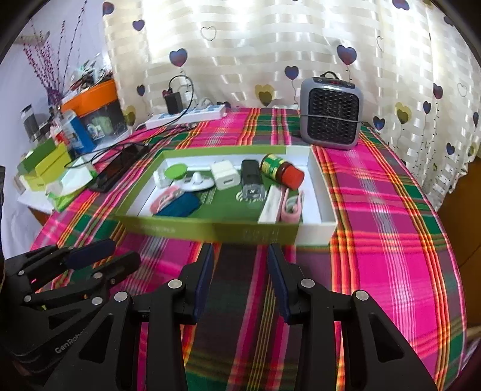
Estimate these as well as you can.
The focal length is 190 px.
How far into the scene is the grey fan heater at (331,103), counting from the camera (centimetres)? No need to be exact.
25cm
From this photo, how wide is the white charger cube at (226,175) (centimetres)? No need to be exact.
3cm
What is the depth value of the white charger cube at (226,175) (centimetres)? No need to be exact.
24cm
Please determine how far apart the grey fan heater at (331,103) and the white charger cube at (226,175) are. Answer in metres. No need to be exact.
0.22m
